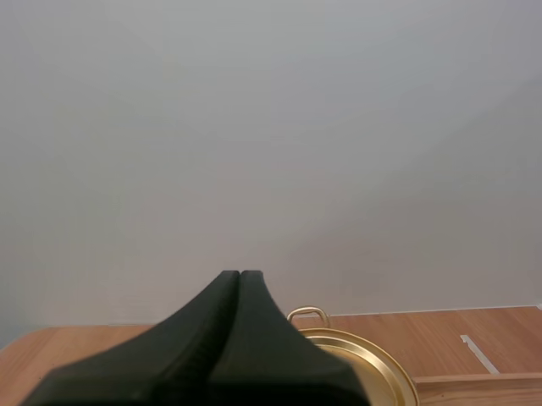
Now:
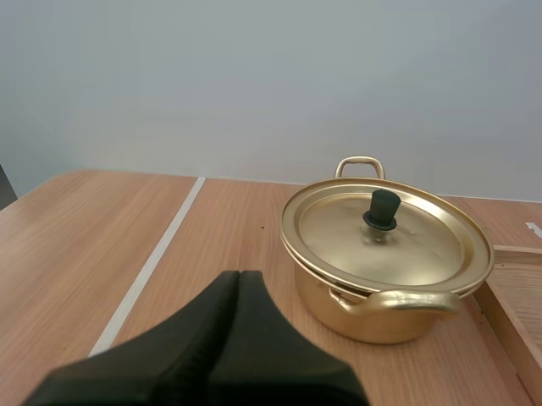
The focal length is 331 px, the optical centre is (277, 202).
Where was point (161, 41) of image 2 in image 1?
[120, 214]
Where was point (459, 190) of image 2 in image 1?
[401, 307]
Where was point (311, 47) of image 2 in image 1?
[253, 210]
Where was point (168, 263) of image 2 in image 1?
out of view
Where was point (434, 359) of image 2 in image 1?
out of view
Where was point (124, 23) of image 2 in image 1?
[86, 203]
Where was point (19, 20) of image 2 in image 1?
out of view
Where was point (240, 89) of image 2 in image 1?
[194, 246]
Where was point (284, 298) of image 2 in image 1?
out of view
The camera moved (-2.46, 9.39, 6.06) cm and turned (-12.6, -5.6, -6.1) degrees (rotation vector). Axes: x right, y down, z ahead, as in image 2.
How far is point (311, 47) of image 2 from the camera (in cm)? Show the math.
In image 1: (253, 210)
Lens distortion: small
Corrected for the turn = (253, 210) rotated by (12.6, 5.6, 6.1) degrees = (289, 136)
Shift in y = 136 - 47 = 89 px
Pixels from centre = 136 - 202 = -66 px
Depth = (focal length · move down - pixels from centre · move ahead) / shift = (331 · 9.39 - (-66) · 6.06) / 89 = (3108.09 - (-399.96)) / 89 = 3508.05 / 89 = 39.4 cm
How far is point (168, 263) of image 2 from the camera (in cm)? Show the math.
In image 1: out of view, so can't triangulate
Depth ≈ 33.4 cm
